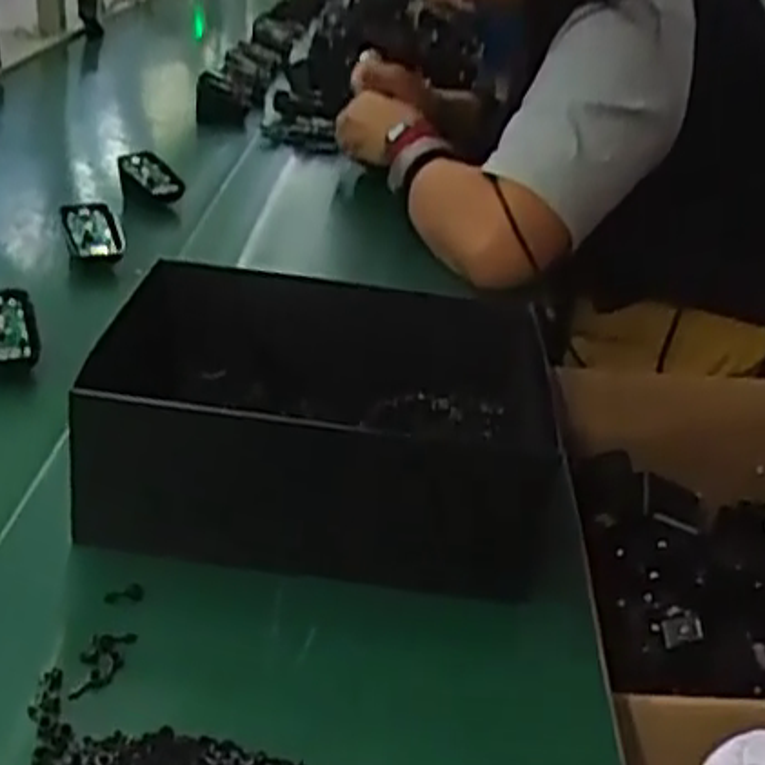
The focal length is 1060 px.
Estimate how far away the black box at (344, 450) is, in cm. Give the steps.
Edges: (68, 397), (559, 456)
Physical span ≈ 28.1 cm
Apparent span = sqrt((559 - 68)^2 + (456 - 397)^2) = 495 px
Distance from the camera = focal length * physical span / apparent span = 1060 * 28.1 / 495 = 60.2 cm
